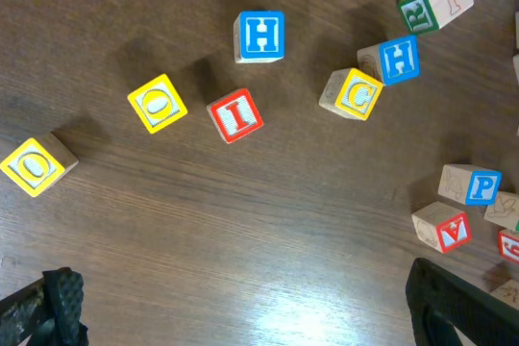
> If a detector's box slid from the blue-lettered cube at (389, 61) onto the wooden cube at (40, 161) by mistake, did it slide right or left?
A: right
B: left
B
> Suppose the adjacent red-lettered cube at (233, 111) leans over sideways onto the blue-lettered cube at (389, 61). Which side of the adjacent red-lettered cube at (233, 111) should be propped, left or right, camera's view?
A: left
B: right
B
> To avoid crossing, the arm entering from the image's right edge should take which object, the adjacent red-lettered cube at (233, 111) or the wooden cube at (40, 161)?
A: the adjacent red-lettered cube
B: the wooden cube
A
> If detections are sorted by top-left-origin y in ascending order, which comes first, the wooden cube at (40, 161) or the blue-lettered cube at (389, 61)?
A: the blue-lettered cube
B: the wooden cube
A
